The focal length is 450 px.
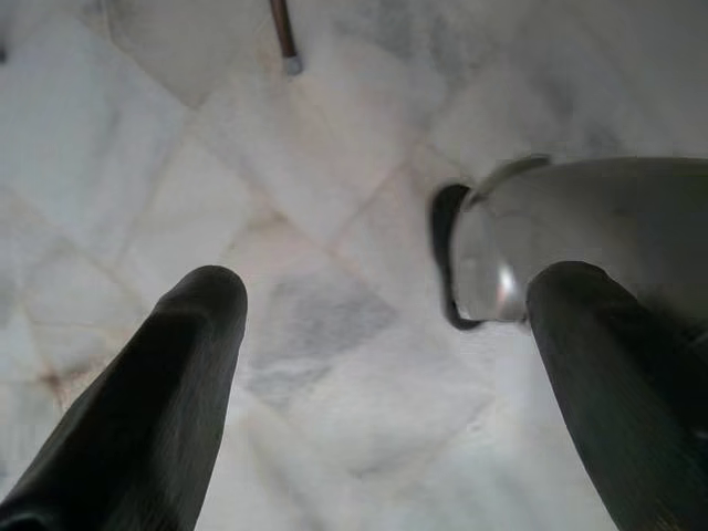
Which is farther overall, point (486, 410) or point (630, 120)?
point (486, 410)

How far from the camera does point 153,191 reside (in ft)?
1.995

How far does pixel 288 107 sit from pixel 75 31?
0.300m

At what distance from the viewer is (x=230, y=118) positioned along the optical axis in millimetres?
582

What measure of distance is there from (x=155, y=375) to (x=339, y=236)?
1.731 feet

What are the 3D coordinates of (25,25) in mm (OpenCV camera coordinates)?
(-435, -312, 595)

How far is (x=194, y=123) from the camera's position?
589 millimetres

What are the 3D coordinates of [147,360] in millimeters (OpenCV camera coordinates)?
(-31, 14, 66)

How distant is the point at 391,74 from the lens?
55.5 centimetres

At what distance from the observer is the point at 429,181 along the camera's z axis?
56.7 cm

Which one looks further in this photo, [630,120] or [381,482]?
[381,482]

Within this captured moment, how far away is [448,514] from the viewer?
0.622 metres

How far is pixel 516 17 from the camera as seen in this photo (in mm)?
532

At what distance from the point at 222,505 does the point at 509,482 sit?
0.407 m

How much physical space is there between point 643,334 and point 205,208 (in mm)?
593

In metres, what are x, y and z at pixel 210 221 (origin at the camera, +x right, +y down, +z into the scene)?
(-0.195, -0.055, 0.604)

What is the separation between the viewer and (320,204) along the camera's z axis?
0.585m

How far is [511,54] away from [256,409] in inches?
22.32

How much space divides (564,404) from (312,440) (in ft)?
1.948

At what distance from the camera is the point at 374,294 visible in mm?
594
